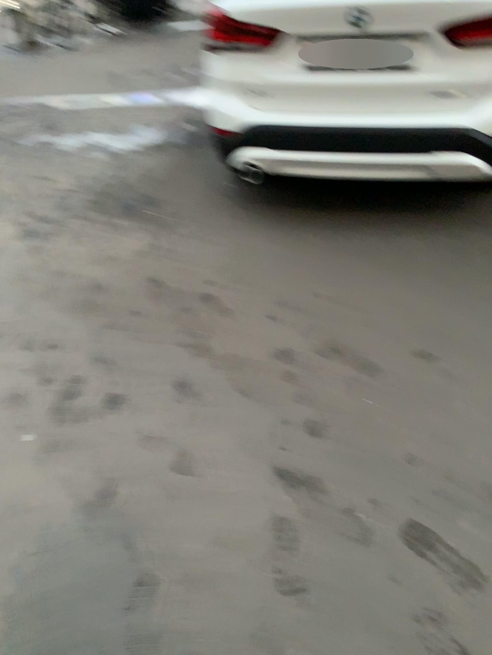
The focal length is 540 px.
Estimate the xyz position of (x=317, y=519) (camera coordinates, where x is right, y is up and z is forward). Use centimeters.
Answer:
(20, -54, 146)

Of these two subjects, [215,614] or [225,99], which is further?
[225,99]

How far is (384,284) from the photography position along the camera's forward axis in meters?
2.40

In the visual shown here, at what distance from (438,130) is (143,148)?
7.80ft

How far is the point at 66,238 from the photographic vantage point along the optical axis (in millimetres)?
2930

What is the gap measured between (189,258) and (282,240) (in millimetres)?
493

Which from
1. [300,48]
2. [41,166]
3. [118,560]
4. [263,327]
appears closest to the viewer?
[118,560]

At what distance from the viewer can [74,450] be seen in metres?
1.71

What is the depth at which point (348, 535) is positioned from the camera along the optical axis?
142cm

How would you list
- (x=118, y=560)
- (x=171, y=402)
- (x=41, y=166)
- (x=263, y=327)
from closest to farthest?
1. (x=118, y=560)
2. (x=171, y=402)
3. (x=263, y=327)
4. (x=41, y=166)

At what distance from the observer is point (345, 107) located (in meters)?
2.57

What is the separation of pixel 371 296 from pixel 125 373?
1.08 meters

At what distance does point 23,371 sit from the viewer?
203 centimetres

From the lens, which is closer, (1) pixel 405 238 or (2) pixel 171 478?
(2) pixel 171 478

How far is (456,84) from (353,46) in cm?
50

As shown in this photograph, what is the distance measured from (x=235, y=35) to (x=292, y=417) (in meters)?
1.88

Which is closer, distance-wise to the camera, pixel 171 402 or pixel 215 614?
pixel 215 614

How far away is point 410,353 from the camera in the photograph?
2.01m

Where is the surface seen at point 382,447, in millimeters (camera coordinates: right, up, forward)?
(417, -388, 1646)

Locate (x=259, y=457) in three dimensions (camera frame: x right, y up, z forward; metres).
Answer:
(0.04, -0.42, 1.64)

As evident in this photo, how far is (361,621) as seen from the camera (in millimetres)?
1246

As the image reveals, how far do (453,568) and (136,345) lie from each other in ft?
4.39

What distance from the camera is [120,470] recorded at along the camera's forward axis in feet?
5.37
